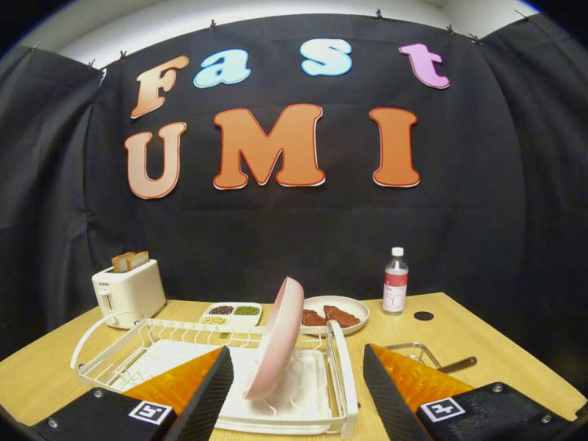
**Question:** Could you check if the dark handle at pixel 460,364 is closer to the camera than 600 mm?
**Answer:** Yep.

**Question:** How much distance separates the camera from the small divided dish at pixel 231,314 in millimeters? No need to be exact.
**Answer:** Its depth is about 599 mm.

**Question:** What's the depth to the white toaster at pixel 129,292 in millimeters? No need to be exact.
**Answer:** I'd say 494 mm.

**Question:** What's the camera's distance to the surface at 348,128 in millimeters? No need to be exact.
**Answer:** Close to 738 mm.

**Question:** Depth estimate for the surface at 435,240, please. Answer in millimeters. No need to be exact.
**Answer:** Approximately 744 mm.

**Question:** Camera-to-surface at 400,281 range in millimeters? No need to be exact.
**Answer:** Approximately 567 mm.

